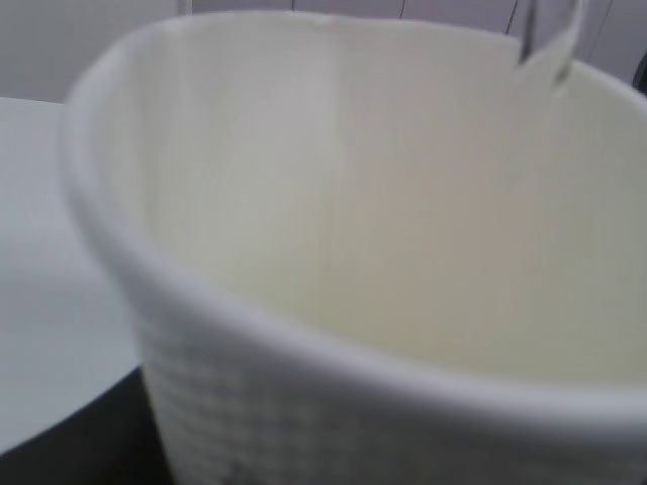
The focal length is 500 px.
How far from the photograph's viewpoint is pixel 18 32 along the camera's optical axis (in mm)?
607

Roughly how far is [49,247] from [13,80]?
1.320 ft

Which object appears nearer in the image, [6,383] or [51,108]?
[6,383]

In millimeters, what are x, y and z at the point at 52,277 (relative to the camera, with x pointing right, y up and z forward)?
(-163, -31, 301)

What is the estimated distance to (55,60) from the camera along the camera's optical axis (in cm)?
60.9

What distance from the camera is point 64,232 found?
13.29 inches

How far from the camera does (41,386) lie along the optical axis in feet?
0.78

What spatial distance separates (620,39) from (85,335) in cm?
124.6

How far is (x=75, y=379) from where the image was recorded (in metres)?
0.24

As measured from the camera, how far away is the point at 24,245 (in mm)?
322

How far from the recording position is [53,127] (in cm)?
46.6

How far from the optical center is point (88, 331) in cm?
27.1

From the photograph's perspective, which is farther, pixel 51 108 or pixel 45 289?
pixel 51 108

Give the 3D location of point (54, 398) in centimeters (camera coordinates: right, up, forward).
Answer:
(-12.6, -8.1, 23.5)

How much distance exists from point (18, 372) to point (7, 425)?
0.098 feet

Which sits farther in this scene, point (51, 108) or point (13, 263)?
point (51, 108)

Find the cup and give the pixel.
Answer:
[334,232]
